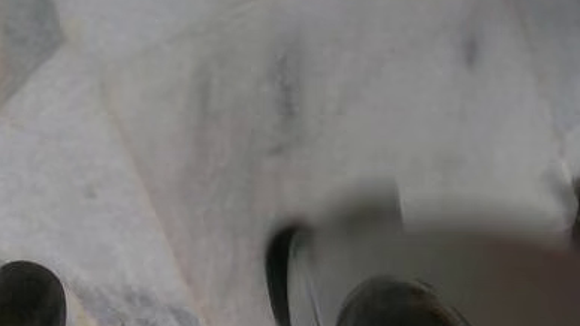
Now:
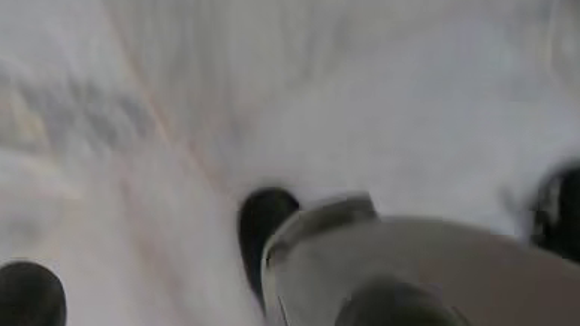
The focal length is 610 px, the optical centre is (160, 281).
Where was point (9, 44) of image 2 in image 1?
[68, 249]
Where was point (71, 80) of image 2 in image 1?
[125, 287]
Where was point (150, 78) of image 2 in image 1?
[201, 292]
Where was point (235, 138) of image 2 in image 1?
out of view
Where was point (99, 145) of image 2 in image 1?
out of view
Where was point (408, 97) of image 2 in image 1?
out of view
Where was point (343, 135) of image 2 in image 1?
out of view
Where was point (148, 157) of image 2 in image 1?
out of view
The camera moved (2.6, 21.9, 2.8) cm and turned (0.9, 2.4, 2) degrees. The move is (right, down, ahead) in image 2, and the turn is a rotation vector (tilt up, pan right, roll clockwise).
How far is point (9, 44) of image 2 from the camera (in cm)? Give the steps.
Match in image 1: (68, 249)
Lens distortion: small
Without the rotation = (68, 249) rotated by (-0.9, -2.4, -2) degrees = (41, 262)
Disparity in y = 262 - 44 = 218 px
Pixels from centre = 262 - 281 = -19 px
Depth = (focal length · move down - pixels from centre · move ahead) / disparity = (610 · 21.9 - (-19) · 2.8) / 218 = (13359 - (-53.2)) / 218 = 13412.2 / 218 = 61.5 cm
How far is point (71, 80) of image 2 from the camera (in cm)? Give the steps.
Match in image 1: (125, 287)
Lens distortion: small
Without the rotation = (125, 287) rotated by (-0.9, -2.4, -2) degrees = (100, 298)
Disparity in y = 298 - 80 = 218 px
Pixels from centre = 298 - 281 = 17 px
Depth = (focal length · move down - pixels from centre · move ahead) / disparity = (610 · 21.9 - 17 · 2.8) / 218 = (13359 - 47.6) / 218 = 13311.4 / 218 = 61.1 cm
